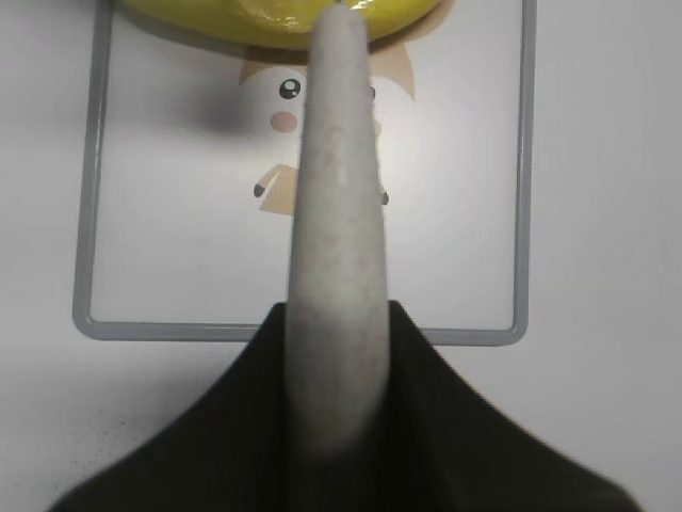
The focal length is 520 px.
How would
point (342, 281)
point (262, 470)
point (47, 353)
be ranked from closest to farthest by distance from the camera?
point (262, 470) < point (342, 281) < point (47, 353)

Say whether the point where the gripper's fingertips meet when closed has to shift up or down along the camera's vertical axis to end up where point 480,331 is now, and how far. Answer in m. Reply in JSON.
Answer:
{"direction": "down", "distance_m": 0.023}

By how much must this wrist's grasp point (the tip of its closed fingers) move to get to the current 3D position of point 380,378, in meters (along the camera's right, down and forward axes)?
(0.008, -0.001, -0.030)

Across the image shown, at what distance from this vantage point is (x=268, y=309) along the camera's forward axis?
0.839 feet

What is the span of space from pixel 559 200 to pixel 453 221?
6.1cm

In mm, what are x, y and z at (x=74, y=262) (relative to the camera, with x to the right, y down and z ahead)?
(-129, 13, 252)

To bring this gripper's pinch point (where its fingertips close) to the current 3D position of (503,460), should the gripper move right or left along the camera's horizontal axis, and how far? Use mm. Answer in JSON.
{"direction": "right", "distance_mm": 21}

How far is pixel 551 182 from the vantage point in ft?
0.92

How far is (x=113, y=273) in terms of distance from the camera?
24.9cm

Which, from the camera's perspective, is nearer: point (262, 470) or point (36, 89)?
point (262, 470)

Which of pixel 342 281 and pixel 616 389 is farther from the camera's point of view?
pixel 616 389

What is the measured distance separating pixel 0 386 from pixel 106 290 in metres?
0.07

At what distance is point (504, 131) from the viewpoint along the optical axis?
0.27 meters

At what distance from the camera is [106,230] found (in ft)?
0.82

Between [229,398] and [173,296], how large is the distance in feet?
0.60

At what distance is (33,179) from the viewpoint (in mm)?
252

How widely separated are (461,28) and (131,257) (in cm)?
20.2

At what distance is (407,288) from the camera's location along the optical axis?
26.4 centimetres

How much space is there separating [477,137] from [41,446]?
260mm

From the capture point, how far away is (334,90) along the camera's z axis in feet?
0.36

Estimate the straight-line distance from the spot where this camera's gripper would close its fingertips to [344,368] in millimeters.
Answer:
34

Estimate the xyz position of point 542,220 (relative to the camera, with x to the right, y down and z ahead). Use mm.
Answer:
(106, -9, 278)

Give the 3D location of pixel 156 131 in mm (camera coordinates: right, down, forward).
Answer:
(-90, -51, 254)

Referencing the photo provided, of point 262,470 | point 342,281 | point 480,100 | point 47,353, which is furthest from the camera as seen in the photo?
point 480,100

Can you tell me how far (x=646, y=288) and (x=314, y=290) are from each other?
10.00 inches

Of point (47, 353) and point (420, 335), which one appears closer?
point (420, 335)

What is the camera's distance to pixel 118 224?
25.0cm
